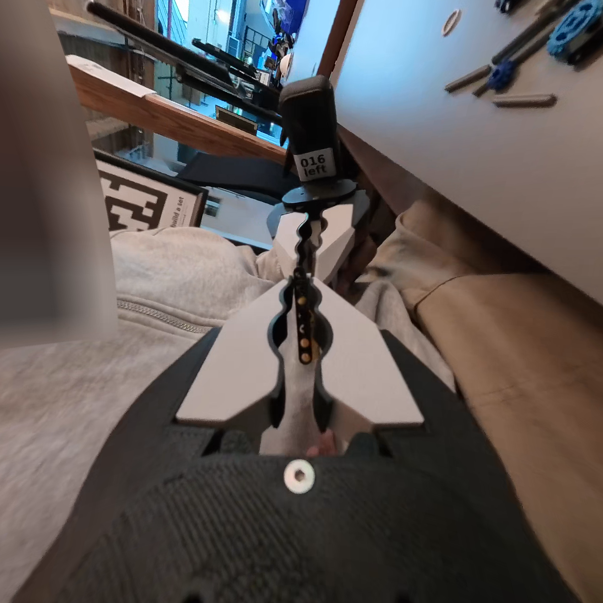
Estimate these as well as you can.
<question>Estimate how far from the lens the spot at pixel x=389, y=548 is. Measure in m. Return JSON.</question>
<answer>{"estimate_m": 0.041}</answer>
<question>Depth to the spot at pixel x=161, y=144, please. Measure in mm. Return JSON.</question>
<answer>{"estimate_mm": 4793}</answer>
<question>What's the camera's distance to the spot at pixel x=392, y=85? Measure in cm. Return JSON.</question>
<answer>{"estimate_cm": 29.8}</answer>
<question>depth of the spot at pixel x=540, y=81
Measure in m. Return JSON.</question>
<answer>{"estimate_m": 0.138}</answer>
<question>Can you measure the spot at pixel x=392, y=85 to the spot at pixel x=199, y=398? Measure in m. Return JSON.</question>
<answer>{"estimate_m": 0.388}</answer>
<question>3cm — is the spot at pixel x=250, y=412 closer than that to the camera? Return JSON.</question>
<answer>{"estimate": false}</answer>
